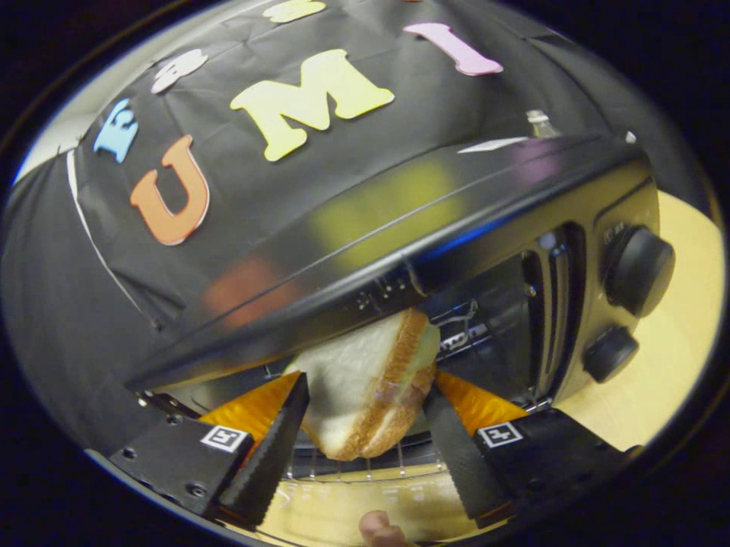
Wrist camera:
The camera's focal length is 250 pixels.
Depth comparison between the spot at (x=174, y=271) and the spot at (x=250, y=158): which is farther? spot at (x=174, y=271)
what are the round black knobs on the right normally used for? adjusting the appliance's settings
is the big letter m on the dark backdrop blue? no, the big m is yellow.
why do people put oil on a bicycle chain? oil cuts down friction and helps keep the chain from rusting.
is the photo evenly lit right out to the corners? no, the corners are black
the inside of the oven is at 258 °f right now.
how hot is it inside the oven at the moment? it's 258 °f inside the oven.
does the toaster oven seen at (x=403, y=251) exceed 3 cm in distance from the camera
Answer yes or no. yes
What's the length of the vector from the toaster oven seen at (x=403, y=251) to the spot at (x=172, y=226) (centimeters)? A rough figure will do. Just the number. 76
